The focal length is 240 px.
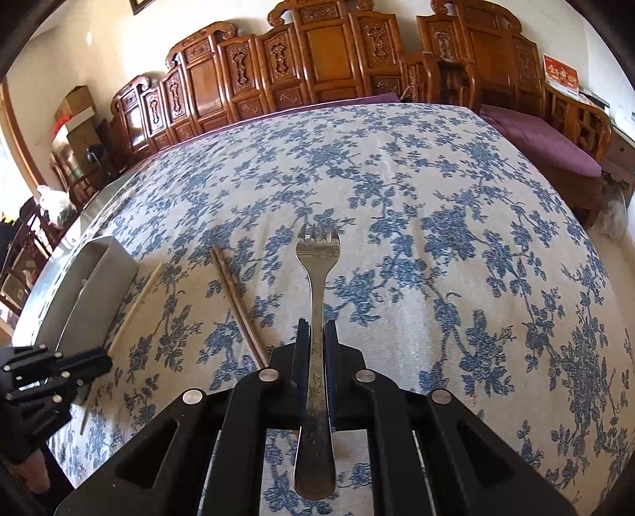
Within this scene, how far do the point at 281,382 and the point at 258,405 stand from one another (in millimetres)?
14

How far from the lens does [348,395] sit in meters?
0.07

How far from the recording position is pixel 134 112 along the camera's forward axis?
1.13 m

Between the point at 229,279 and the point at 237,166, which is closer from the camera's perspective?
the point at 229,279

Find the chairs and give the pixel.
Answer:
(318, 52)

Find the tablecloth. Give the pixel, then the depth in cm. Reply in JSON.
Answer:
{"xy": [437, 191], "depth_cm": 22.6}

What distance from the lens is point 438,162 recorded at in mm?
263

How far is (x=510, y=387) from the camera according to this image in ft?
0.33

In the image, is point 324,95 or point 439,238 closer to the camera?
point 439,238

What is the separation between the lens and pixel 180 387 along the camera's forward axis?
0.15m

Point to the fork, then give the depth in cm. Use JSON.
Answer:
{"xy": [316, 302], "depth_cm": 12.8}

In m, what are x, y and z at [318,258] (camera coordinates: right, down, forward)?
(0.001, -0.006, 0.144)

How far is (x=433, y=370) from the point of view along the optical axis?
0.12 m

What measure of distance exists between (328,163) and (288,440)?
30.6 cm

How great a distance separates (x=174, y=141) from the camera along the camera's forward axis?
124.4cm

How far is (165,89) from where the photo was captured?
101.9 cm

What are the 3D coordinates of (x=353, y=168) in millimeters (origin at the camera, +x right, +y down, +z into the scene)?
(46, -121, 279)

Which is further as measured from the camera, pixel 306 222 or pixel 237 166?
pixel 237 166

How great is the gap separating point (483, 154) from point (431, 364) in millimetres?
312

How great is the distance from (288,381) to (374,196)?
0.21 metres
